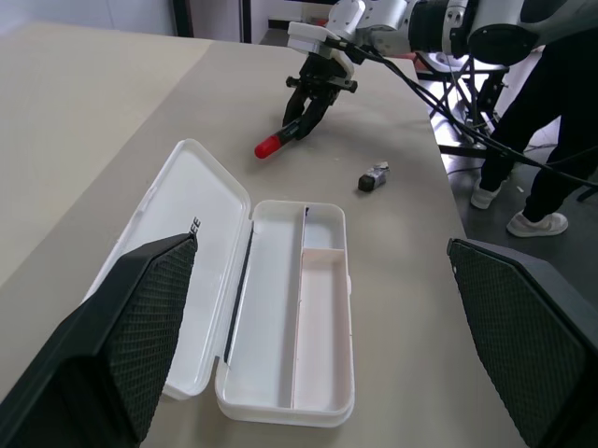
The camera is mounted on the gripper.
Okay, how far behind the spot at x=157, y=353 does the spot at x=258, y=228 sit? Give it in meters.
0.259 m.
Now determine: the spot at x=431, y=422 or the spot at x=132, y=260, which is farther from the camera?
The spot at x=431, y=422.
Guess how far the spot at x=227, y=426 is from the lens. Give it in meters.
0.216 m.
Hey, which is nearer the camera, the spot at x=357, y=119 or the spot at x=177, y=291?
The spot at x=177, y=291.
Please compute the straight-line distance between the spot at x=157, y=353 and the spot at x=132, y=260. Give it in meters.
0.019 m.
